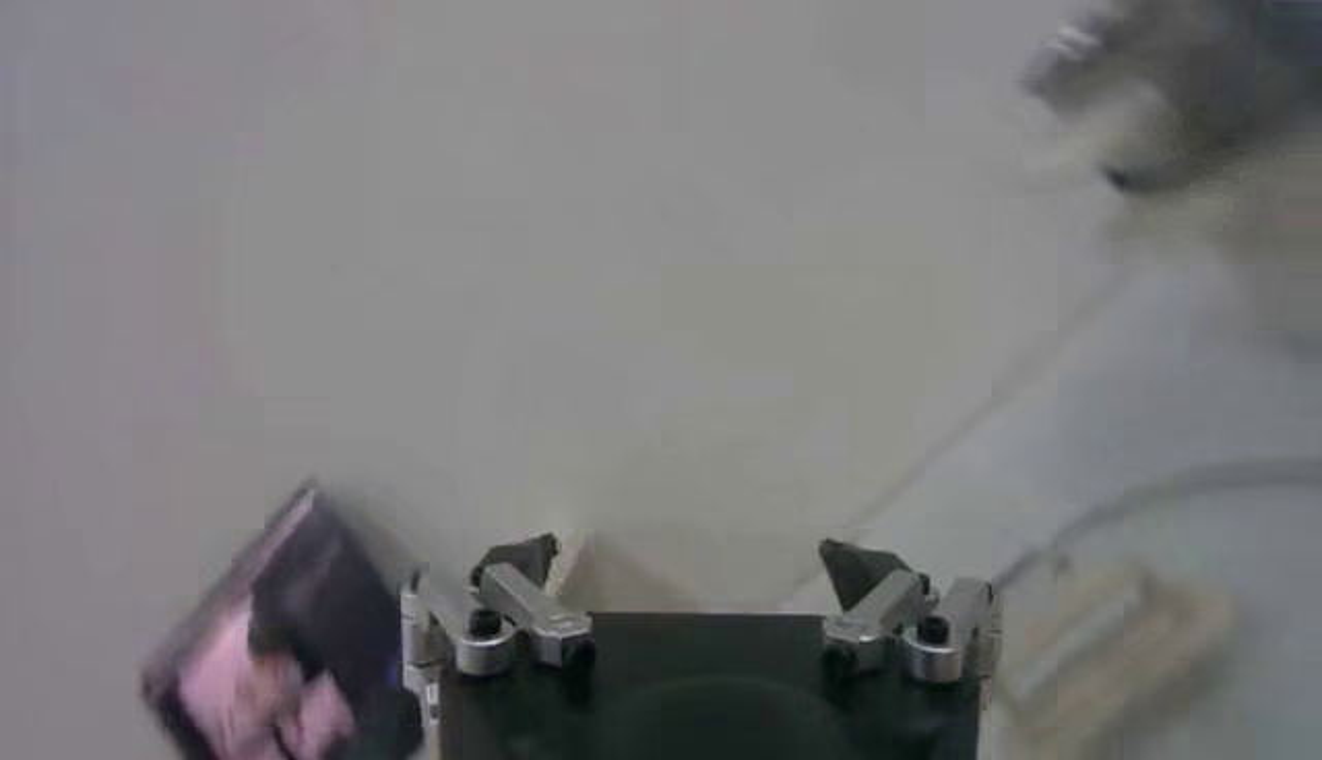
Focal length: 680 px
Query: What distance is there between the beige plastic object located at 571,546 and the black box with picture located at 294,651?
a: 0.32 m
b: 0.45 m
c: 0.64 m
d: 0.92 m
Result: a
